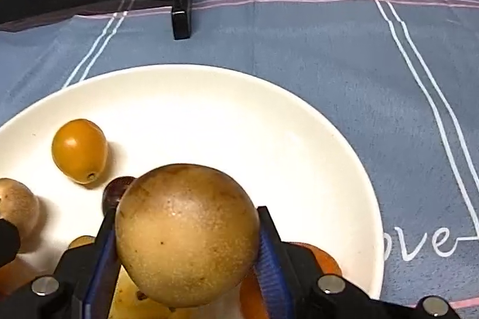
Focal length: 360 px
Depth estimate for the brown round fruit located at (17, 204), please. Answer: 7.3 inches.
would the tan-brown round fruit located at (186, 220) be more than 1 inch across Answer: Yes.
closest to cam between the plate and the tan-brown round fruit located at (186, 220)? Answer: The tan-brown round fruit.
